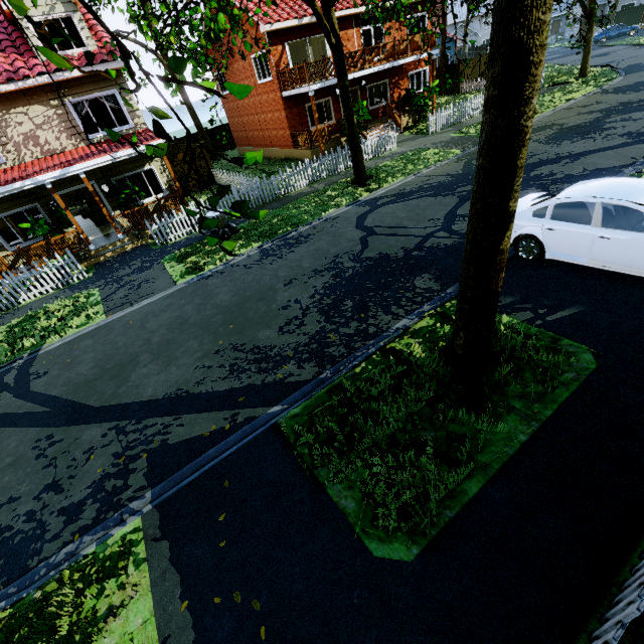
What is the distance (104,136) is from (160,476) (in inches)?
604

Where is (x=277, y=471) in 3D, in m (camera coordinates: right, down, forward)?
(-0.65, 2.18, 4.70)

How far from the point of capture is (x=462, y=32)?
197 feet

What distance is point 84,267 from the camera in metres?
13.4

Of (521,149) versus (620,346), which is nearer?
(521,149)

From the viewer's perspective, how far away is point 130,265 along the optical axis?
41.8ft

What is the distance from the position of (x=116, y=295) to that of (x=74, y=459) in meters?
6.62

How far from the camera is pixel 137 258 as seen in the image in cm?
1321

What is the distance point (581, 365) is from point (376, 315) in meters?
3.61

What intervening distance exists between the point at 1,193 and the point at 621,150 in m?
22.3

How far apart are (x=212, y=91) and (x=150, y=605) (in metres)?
5.11

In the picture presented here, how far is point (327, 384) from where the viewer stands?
19.3ft

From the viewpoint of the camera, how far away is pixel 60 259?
39.4ft

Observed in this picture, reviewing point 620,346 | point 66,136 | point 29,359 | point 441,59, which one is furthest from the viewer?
point 441,59

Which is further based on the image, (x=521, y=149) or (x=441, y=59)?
(x=441, y=59)

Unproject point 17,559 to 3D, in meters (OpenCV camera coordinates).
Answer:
(-4.30, 3.36, 4.55)

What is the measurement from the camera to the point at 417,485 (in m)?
4.08

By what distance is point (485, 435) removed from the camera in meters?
4.39

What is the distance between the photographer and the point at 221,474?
193 inches

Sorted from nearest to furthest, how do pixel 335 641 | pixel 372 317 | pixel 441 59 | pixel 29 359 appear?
pixel 335 641 < pixel 372 317 < pixel 29 359 < pixel 441 59

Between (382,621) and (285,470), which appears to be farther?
(285,470)

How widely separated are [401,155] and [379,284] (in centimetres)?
1232

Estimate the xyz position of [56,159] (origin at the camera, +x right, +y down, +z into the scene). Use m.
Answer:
(-10.60, -6.49, 12.87)
